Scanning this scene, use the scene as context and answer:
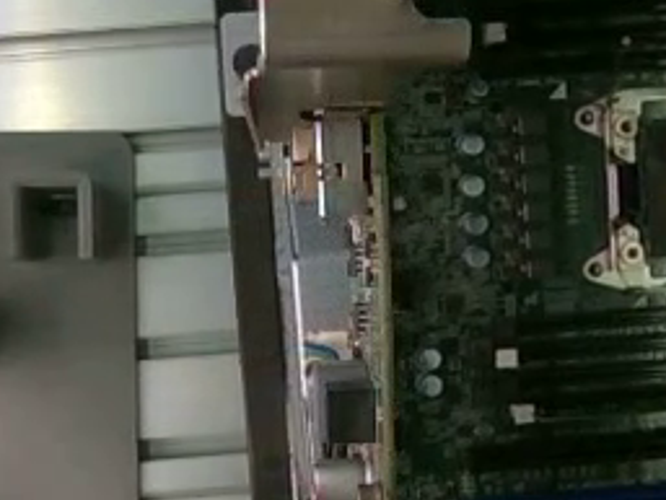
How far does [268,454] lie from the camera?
37.7 centimetres

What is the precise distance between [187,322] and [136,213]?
0.05m

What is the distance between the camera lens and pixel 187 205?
394 mm

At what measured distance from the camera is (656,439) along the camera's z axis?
15.15 inches

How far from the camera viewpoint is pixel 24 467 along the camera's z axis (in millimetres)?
383

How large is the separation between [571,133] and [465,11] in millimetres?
59

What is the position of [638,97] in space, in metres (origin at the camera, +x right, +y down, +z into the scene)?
(0.112, -0.056, 0.387)

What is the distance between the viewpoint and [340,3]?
0.14 meters

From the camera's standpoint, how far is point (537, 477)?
0.38 m

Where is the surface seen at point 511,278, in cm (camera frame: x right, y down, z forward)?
(6.6, 1.1, 38.3)

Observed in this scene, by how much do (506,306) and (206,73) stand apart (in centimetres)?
14.4

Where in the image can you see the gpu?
[333, 348]

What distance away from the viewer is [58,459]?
38.4cm

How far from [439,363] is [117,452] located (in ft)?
0.42

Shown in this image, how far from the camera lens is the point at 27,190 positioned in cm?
35.0
